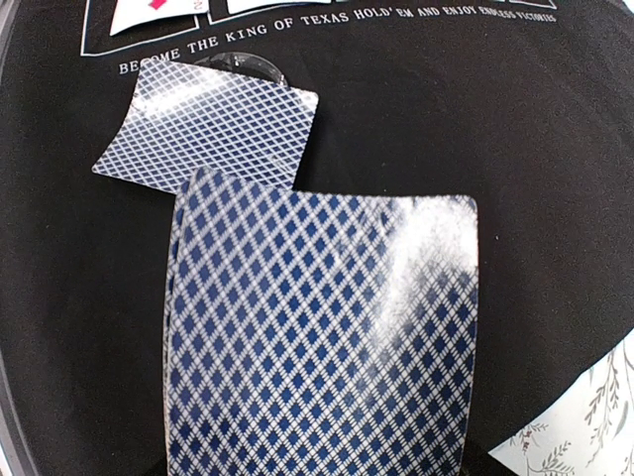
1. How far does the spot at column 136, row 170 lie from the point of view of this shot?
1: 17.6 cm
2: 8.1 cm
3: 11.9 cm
3
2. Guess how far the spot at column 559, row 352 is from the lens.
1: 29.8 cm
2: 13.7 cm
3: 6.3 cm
2
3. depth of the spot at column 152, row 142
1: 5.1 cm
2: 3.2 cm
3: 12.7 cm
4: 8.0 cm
3
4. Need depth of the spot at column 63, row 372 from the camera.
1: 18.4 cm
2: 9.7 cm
2
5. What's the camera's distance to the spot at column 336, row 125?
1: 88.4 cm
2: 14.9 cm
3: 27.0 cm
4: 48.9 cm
2
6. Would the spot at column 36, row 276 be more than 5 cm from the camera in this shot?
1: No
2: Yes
2
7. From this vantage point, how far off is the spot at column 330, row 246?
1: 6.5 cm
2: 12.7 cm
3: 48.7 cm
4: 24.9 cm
1
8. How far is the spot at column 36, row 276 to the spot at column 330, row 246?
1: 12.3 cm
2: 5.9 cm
1
